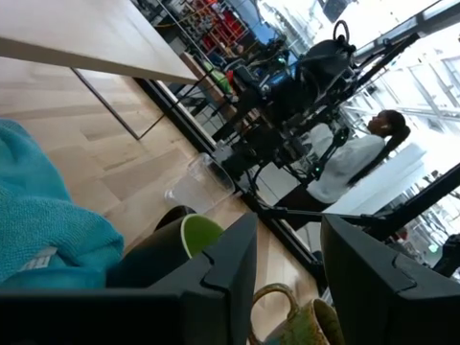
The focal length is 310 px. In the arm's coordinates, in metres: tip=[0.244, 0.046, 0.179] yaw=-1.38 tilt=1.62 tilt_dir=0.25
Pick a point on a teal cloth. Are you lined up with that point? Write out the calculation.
Teal cloth: pixel (19, 216)
Going straight down, the gripper lands: below the picture
Offset right in the picture ≈ -0.094 m
Offset up in the picture ≈ 0.102 m
Picture right, in the arm's axes = (cos(yaw), sin(yaw)) = (cos(-1.38), sin(-1.38)) = (0.190, -0.982)
Picture up, in the arm's axes = (-sin(yaw), cos(yaw)) = (0.982, 0.190)
Move = offset right × picture right + offset up × picture up = -0.094 × (0.190, -0.982) + 0.102 × (0.982, 0.190) = (0.082, 0.112) m
New position = tip + move = (0.244, 0.046) + (0.082, 0.112) = (0.326, 0.158) m
Distance to move = √(0.082² + 0.112²) = 0.139 m
Lined up (within 0.02 m)? 0.139 ≥ 0.02, so no
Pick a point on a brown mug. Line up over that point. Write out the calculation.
Brown mug: pixel (309, 327)
Going straight down, the gripper lands: below the picture
Offset right in the picture ≈ 0.168 m
Offset up in the picture ≈ 0.168 m
Picture right, in the arm's axes = (cos(yaw), sin(yaw)) = (cos(-1.38), sin(-1.38)) = (0.190, -0.982)
Picture up, in the arm's axes = (-sin(yaw), cos(yaw)) = (0.982, 0.190)
Move = offset right × picture right + offset up × picture up = 0.168 × (0.190, -0.982) + 0.168 × (0.982, 0.190) = (0.197, -0.133) m
New position = tip + move = (0.244, 0.046) + (0.197, -0.133) = (0.441, -0.087) m
Distance to move = √(0.197² + (-0.133)²) = 0.238 m
Lined up before the move (within 0.02 m)? 0.238 ≥ 0.02, so no
